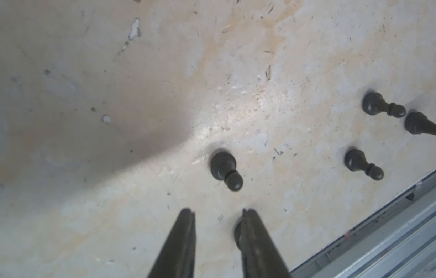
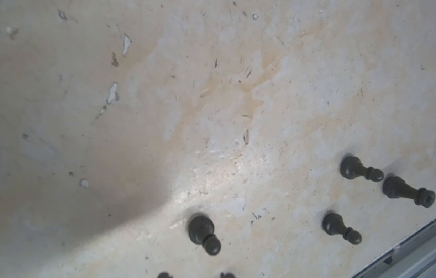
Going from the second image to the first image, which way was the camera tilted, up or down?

Down.

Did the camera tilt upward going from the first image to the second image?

Yes.

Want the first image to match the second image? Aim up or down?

Up.

